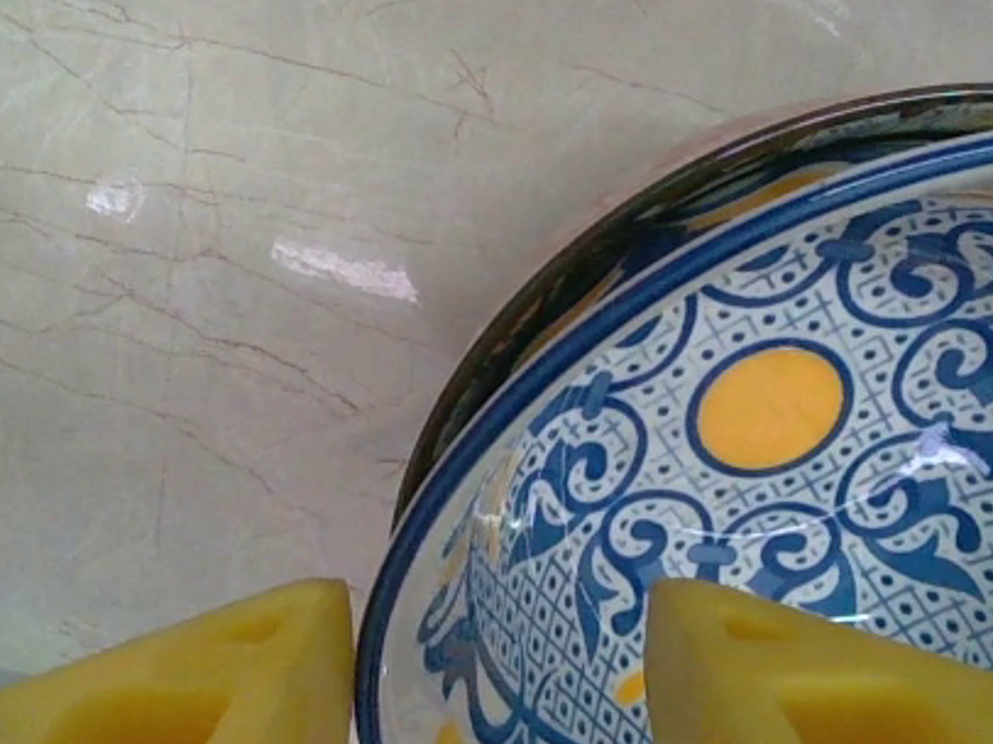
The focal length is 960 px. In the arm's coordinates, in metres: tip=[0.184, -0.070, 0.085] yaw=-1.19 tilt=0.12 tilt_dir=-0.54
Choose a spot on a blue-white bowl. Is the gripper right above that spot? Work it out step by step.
Blue-white bowl: at (874, 458)
Spot straight below the gripper: (455, 320)
Offset right in the image: about 0.061 m
Offset up in the image: about -0.014 m
Image right, in the arm's axes = (cos(yaw), sin(yaw)) = (cos(-1.19), sin(-1.19)) = (0.372, -0.928)
Image up, in the arm's axes = (-sin(yaw), cos(yaw)) = (0.928, 0.372)
Move = offset right * image right + offset up * image up = 0.061 * (0.372, -0.928) + (-0.014) * (0.928, 0.372) = (0.010, -0.062) m
New position = tip + move = (0.184, -0.070) + (0.010, -0.062) = (0.194, -0.132) m
Length of the move = sqrt(0.010^2 + (-0.062)^2) = 0.063 m
Lined up (within 0.02 m)? 0.063 >= 0.02, so no
